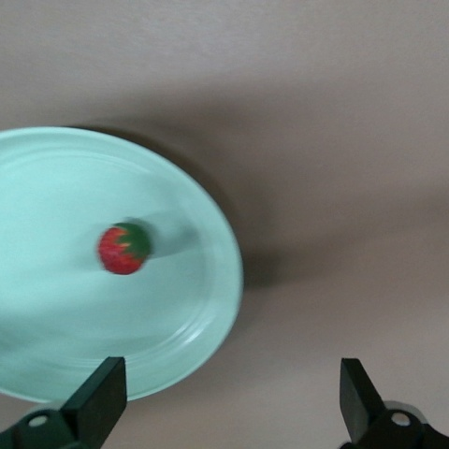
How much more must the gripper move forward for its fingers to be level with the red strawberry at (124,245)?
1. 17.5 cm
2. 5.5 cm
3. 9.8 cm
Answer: 2.
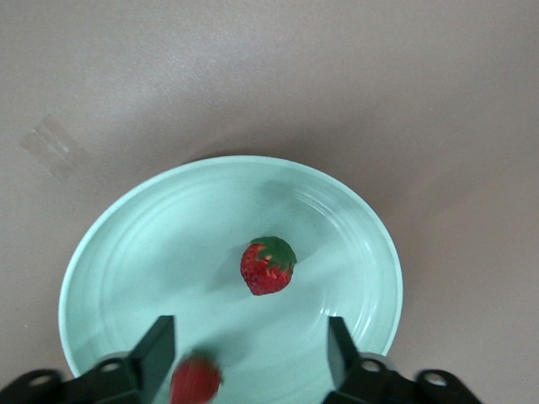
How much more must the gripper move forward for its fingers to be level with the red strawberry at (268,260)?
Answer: 1.9 cm
